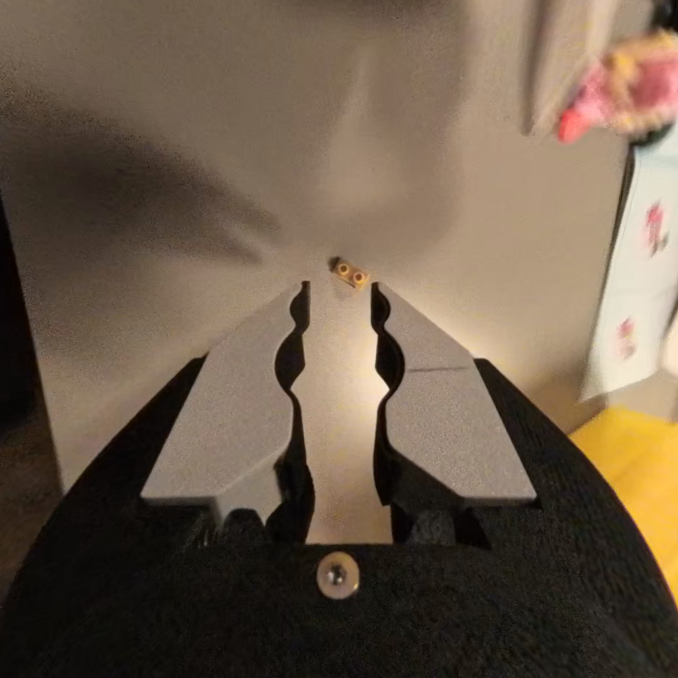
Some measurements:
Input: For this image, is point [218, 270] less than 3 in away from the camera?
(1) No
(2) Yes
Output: 1
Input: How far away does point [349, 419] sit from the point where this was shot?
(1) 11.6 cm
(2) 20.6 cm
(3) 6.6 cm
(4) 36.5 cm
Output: 2
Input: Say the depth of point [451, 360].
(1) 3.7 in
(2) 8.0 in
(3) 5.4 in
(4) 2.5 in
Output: 1
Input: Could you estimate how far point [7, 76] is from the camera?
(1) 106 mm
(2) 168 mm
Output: 1
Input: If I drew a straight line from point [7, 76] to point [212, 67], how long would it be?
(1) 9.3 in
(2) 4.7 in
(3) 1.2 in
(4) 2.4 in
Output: 4
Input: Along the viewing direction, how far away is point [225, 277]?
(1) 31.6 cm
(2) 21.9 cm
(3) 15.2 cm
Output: 3
